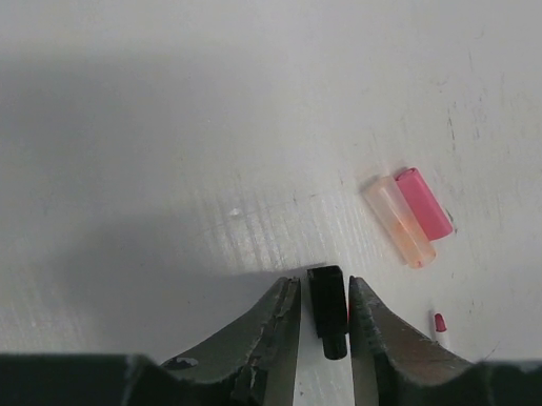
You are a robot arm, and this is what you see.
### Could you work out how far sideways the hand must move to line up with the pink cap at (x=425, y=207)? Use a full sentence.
The left-right offset of the pink cap at (x=425, y=207) with respect to the end effector is 4.0 centimetres to the right.

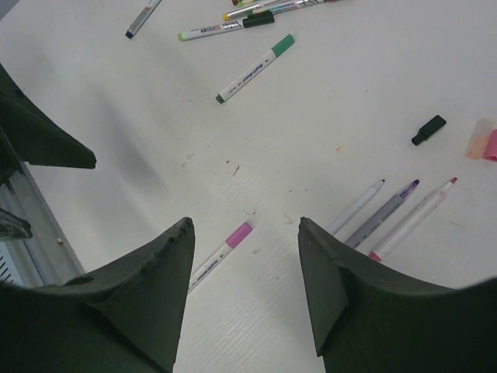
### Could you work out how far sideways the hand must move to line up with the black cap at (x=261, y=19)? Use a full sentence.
The left-right offset of the black cap at (x=261, y=19) with respect to the end effector is 1.6 centimetres to the right.

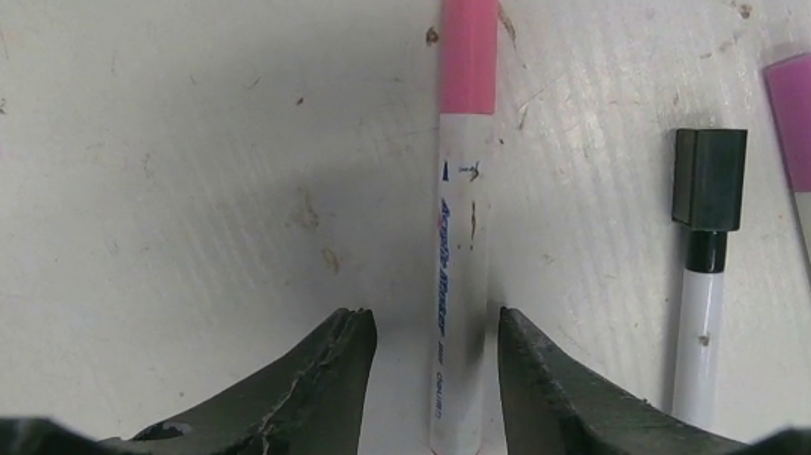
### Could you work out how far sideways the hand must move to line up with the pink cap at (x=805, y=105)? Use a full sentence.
The left-right offset of the pink cap at (x=805, y=105) with respect to the end effector is 8.4 centimetres to the right.

